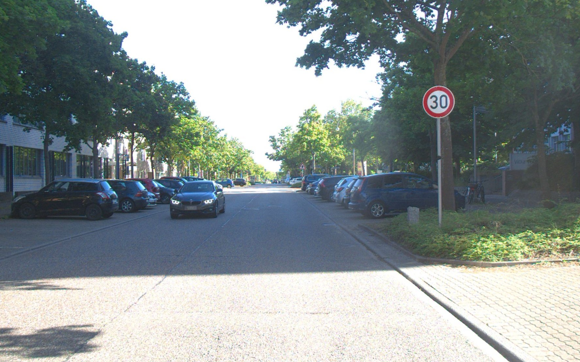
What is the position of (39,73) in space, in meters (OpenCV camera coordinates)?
(-10.71, -4.36, 22.37)

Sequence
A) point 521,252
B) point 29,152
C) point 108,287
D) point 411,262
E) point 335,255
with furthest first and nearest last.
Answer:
point 29,152
point 335,255
point 411,262
point 521,252
point 108,287

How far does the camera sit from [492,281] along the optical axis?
7.39 meters

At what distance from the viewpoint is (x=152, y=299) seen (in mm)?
6726

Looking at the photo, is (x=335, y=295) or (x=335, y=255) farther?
(x=335, y=255)

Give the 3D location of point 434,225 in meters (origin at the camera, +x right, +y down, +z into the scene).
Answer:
(2.95, 0.86, 10.70)

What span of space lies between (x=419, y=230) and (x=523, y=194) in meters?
18.1

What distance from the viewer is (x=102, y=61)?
22935 mm

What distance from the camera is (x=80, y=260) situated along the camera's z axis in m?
9.97

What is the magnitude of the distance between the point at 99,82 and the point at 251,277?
716 inches

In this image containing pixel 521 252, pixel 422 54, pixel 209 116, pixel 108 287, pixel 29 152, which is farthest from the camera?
pixel 209 116

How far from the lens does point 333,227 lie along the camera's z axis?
16.6 metres

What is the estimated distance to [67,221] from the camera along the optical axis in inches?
736

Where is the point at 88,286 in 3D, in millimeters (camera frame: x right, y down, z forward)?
(-2862, 1426, 7473)

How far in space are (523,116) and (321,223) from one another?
37.8ft

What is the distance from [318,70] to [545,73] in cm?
742

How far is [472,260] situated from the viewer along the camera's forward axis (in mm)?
8878

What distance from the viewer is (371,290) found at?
7285 millimetres

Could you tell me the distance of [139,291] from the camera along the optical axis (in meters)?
7.09

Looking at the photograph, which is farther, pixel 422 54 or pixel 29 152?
pixel 29 152

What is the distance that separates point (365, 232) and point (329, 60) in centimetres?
591

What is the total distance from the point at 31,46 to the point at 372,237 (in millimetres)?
10378

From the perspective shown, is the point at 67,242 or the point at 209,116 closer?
the point at 67,242
